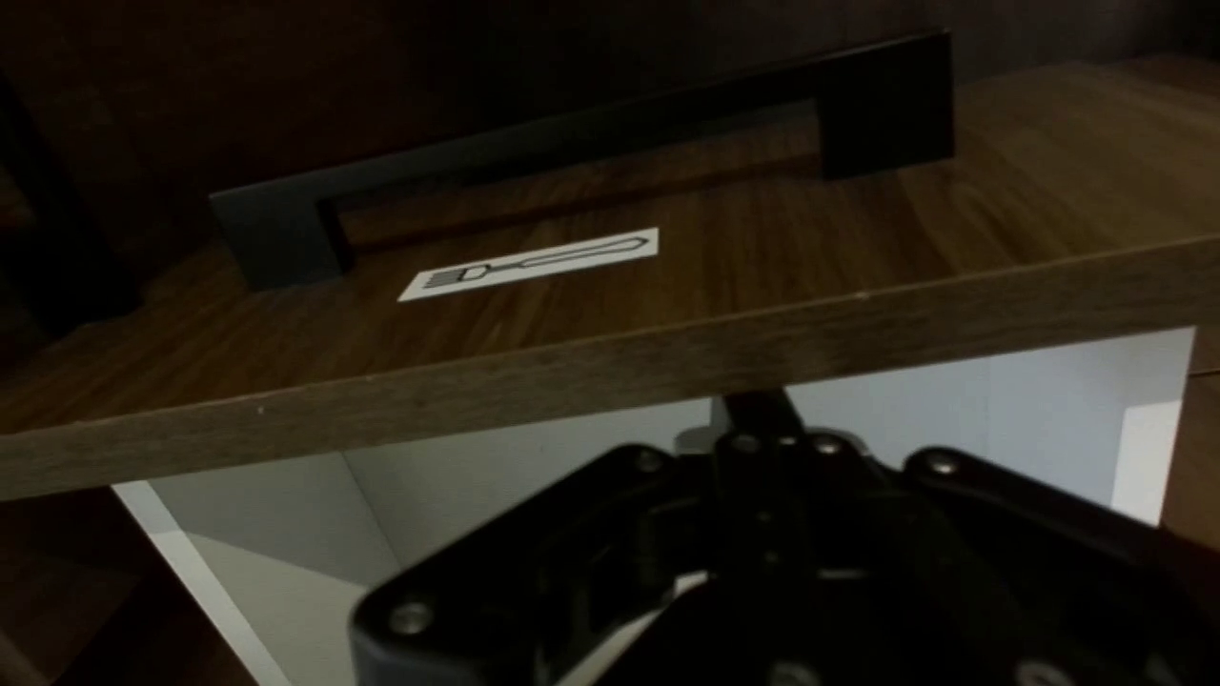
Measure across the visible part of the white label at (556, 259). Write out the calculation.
Actual size ≈ 7.3 cm
Edges: (404, 289), (659, 240)
Size in pixels = √((659 - 404)² + (289 - 240)²) = 260 px
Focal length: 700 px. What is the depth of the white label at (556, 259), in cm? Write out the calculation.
Distance = focal length × actual size / size in pixels = 700 × 7.3 / 260 = 19.7 cm
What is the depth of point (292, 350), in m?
0.179
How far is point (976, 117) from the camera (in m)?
0.215
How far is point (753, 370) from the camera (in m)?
0.145
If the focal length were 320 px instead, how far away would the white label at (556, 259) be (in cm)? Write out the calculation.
Distance = focal length × actual size / size in pixels = 320 × 7.3 / 260 = 9.0 cm
